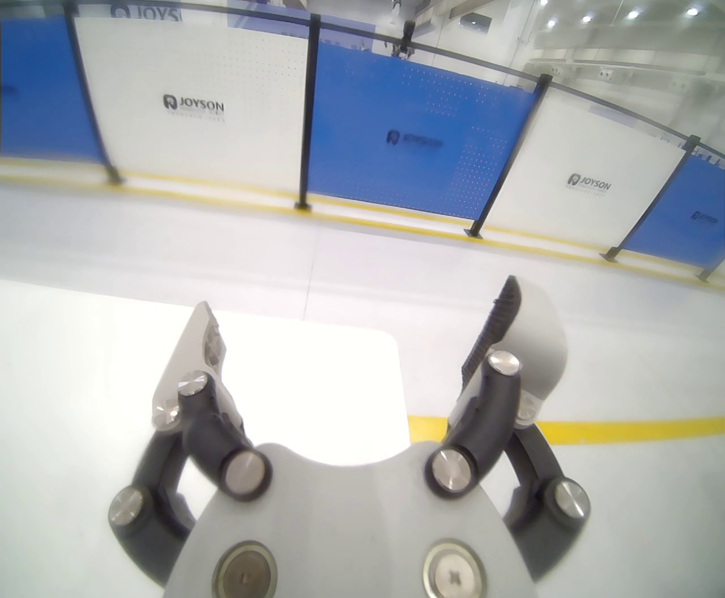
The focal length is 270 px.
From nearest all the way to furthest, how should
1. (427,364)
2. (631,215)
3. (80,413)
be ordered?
(80,413), (427,364), (631,215)

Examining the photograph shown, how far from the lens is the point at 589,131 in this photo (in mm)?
1845

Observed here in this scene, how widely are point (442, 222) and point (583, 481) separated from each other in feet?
6.110

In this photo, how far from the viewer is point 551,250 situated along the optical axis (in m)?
2.303

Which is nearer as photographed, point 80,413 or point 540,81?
point 80,413

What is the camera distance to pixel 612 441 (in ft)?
3.455

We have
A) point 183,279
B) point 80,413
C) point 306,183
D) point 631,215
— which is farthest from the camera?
point 631,215

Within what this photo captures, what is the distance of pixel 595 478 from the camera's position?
3.062 feet

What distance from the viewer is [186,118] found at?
1.738 m

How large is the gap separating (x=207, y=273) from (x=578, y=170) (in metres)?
2.707

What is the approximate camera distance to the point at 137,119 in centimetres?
172.0

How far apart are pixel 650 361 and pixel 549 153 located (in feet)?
5.010

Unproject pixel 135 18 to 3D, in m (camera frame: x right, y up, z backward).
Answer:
(-1.268, 1.504, -1.370)

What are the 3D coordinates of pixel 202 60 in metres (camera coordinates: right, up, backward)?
(-0.932, 1.329, -1.534)

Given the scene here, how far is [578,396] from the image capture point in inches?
47.47

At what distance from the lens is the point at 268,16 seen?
143.9 centimetres

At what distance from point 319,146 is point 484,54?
118.7cm

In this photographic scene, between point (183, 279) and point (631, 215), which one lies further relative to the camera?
point (631, 215)

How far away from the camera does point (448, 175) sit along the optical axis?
2.039m

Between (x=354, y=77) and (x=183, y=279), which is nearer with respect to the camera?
(x=183, y=279)

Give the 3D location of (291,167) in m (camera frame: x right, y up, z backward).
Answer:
(-0.490, 0.851, -1.970)

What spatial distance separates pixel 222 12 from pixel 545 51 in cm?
194.9

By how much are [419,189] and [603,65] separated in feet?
4.584
